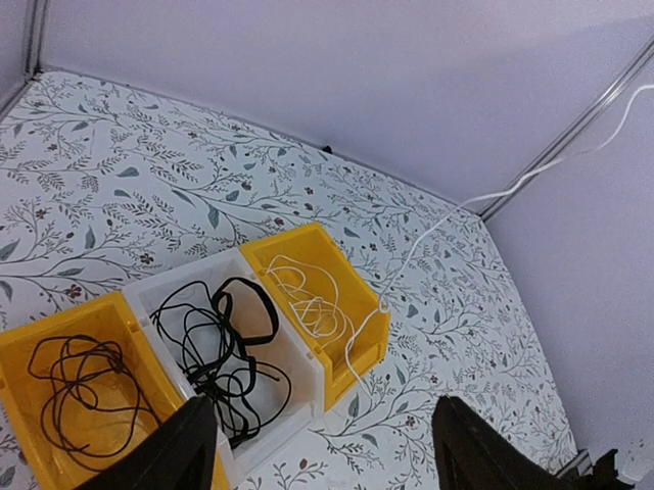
Need to know if pixel (x=339, y=330) is further from the camera than pixel (x=117, y=84).
Answer: no
Along the optical axis, what's the offset from pixel (x=29, y=345) to pixel (x=166, y=224)? No need to be exact.
Answer: about 21 cm
What's the front-to-back distance from pixel (x=476, y=18) to pixel (x=394, y=137), relative to the camera? No need to be exact.
Answer: about 21 cm
How far from the camera would you say pixel (x=162, y=38) is? No need to be exact.
Answer: about 48 cm
Give the 3D distance separating pixel (x=476, y=18) and pixel (x=29, y=345). No need to be exact.
Answer: about 78 cm
